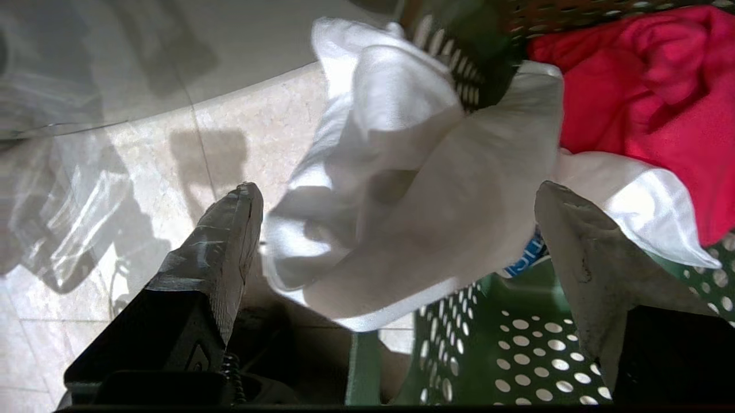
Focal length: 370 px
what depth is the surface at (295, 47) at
43.0 cm
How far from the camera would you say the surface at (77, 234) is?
77.2 cm
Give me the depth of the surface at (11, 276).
88.8 cm
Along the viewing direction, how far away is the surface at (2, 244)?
86.4 cm
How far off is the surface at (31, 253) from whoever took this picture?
83.8 cm
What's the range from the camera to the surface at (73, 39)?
27.5 cm
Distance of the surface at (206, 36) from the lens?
33.8 cm
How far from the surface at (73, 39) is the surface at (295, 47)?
21.5 cm
